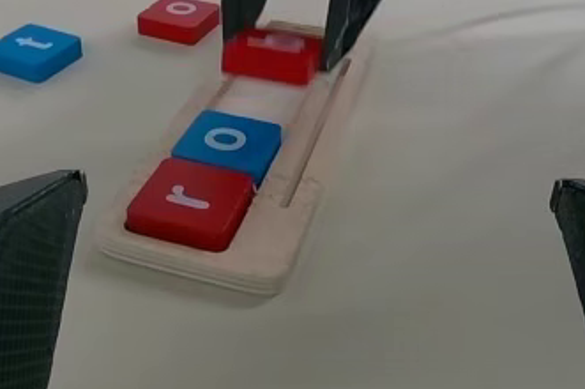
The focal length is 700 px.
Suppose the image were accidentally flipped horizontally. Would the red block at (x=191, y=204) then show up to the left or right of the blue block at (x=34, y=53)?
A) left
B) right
A)
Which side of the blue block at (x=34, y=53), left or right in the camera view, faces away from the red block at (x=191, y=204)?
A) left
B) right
A)
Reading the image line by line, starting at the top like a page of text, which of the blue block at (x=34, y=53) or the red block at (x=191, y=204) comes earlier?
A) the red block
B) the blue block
B)
